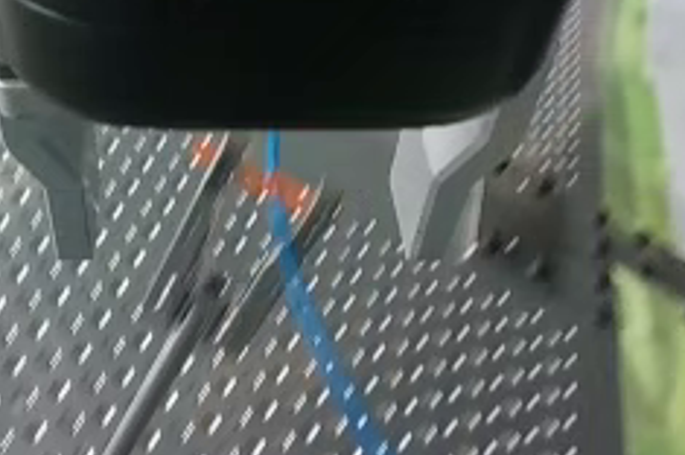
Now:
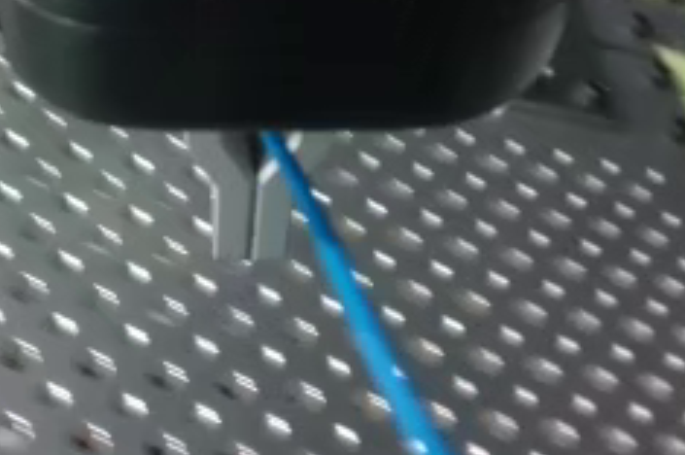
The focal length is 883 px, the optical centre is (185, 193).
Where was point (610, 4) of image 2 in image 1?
[584, 228]
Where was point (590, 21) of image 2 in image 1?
[560, 233]
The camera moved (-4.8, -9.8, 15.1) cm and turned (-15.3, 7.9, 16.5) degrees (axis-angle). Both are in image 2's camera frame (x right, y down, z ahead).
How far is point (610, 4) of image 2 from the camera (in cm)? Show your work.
In image 1: (584, 228)
Lens distortion: small
Without the rotation = (584, 228) rotated by (15.3, -7.9, -16.5) degrees = (419, -102)
Parallax in x = 419 − 610 = -191 px
Pixels from centre = 419 − 185 = 234 px
Depth = (focal length × move right − pixels from centre × move ahead) / parallax = (883 × (-4.8) − 234 × 15.1) / (-191) = (-4238.4 − 3533.4) / (-191) = -7771.8 / (-191) = 40.7 cm
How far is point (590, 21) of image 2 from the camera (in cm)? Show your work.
In image 1: (560, 233)
Lens distortion: small
Without the rotation = (560, 233) rotated by (15.3, -7.9, -16.5) degrees = (398, -91)
Parallax in x = 398 − 590 = -192 px
Pixels from centre = 398 − 185 = 213 px
Depth = (focal length × move right − pixels from centre × move ahead) / parallax = (883 × (-4.8) − 213 × 15.1) / (-192) = (-4238.4 − 3216.3) / (-192) = -7454.7 / (-192) = 38.8 cm
